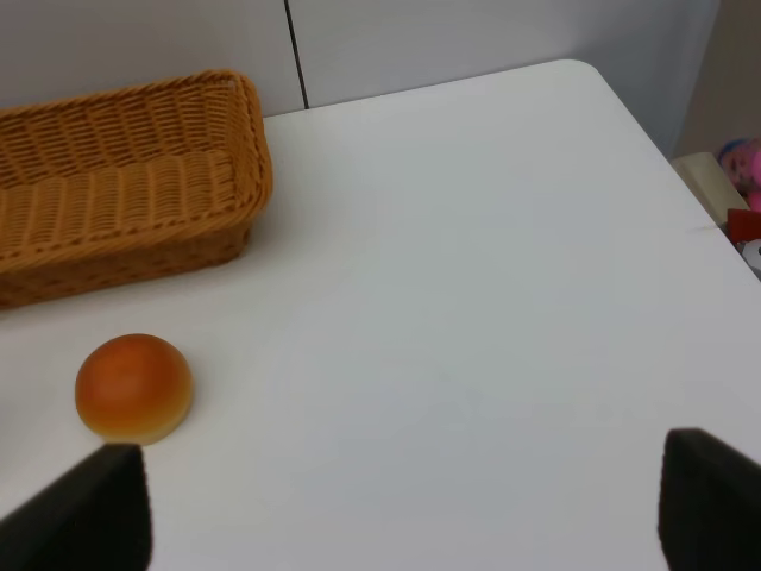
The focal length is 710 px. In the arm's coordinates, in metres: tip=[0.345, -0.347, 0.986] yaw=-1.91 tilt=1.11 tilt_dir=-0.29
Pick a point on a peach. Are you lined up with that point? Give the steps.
Peach: at (134, 386)
Spot straight below the gripper: below the picture
Offset right in the picture ≈ -0.171 m
Offset up in the picture ≈ 0.177 m
Picture right, in the arm's axes = (cos(yaw), sin(yaw)) = (cos(-1.91), sin(-1.91)) = (-0.333, -0.943)
Picture up, in the arm's axes = (-sin(yaw), cos(yaw)) = (0.943, -0.333)
Move = offset right × picture right + offset up × picture up = -0.171 × (-0.333, -0.943) + 0.177 × (0.943, -0.333) = (0.224, 0.102) m
New position = tip + move = (0.345, -0.347) + (0.224, 0.102) = (0.569, -0.245) m
Distance to move = √(0.224² + 0.102²) = 0.246 m
Lined up (within 0.02 m)? 0.246 ≥ 0.02, so no
